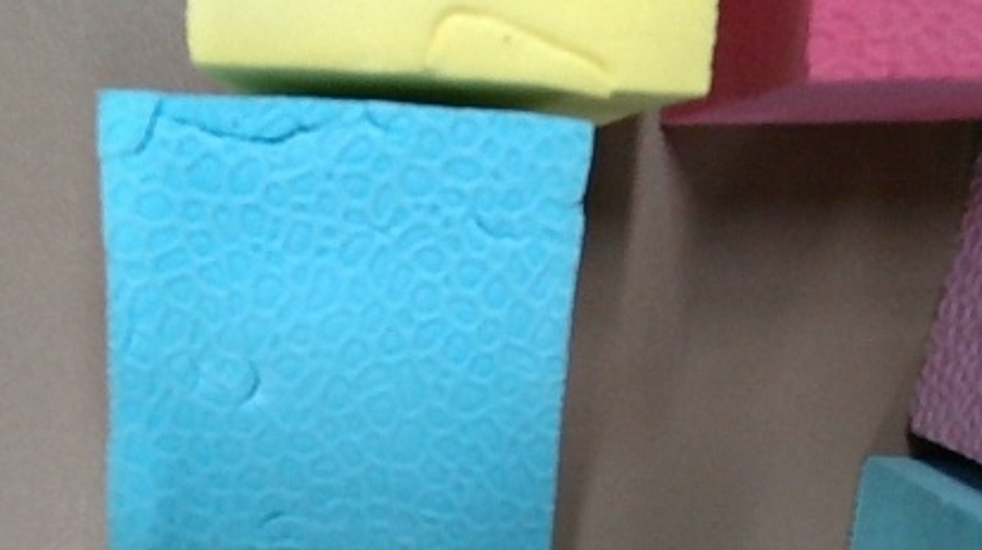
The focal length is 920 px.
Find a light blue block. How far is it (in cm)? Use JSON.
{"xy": [340, 276], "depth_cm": 11.2}
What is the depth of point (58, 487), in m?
0.179
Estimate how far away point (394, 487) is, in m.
0.118
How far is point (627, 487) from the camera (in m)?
0.185
